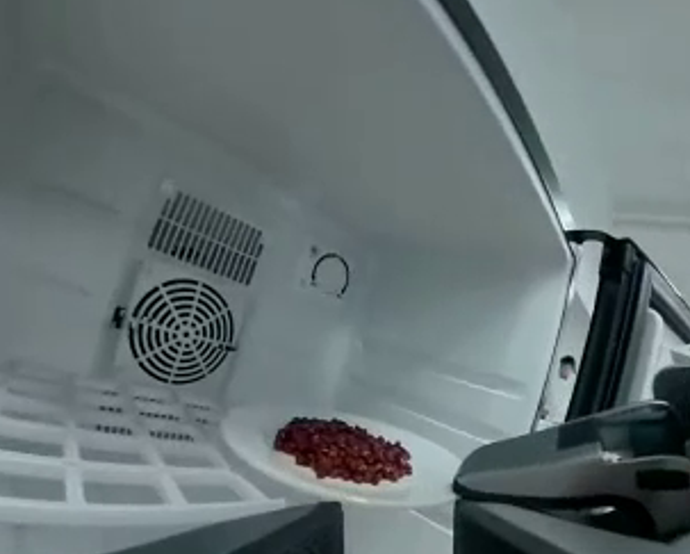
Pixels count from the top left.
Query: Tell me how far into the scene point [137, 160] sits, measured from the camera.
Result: 0.233 m
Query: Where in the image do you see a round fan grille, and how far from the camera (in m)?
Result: [183, 331], 0.250 m
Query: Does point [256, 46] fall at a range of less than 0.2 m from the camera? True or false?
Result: true
